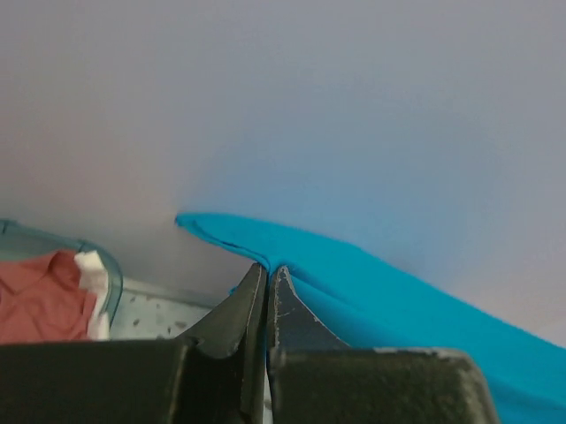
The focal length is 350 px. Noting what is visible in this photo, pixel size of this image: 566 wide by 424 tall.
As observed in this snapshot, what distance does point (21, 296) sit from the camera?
45.9 centimetres

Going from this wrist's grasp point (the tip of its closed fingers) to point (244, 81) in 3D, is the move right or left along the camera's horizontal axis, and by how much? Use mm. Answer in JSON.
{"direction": "left", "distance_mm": 38}

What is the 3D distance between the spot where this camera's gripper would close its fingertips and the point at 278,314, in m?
0.058

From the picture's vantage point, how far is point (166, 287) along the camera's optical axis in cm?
61.8

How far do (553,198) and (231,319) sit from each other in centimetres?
58.2

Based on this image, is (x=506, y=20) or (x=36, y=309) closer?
(x=506, y=20)

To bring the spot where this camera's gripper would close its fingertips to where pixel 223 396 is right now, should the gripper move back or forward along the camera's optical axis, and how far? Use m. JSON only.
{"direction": "back", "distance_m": 0.097}

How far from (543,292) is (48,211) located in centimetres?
90.6

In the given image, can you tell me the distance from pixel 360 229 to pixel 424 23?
293 millimetres

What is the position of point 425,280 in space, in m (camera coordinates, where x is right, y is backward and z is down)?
(0.258, -0.647, 0.124)

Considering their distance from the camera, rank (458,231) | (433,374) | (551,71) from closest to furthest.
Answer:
(433,374) → (551,71) → (458,231)

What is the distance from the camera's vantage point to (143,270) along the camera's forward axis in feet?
1.926

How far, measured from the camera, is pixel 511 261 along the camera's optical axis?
0.614 m

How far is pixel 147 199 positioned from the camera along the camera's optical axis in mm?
472

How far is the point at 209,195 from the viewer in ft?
1.547

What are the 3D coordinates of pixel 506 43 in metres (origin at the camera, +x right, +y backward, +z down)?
(0.217, -0.340, -0.171)

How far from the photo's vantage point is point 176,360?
0.033m

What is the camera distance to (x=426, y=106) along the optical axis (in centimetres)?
38.7

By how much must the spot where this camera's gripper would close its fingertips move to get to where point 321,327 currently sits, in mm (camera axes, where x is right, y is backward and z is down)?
(16, 66, 3)

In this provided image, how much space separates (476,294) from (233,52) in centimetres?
64.9

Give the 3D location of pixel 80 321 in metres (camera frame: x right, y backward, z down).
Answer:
(-0.283, -0.464, 0.145)

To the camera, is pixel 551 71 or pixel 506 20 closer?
pixel 506 20

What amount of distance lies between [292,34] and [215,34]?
73 millimetres

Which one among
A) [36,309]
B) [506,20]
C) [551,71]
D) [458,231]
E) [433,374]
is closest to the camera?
[433,374]

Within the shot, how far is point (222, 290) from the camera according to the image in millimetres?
641

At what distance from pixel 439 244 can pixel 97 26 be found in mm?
545
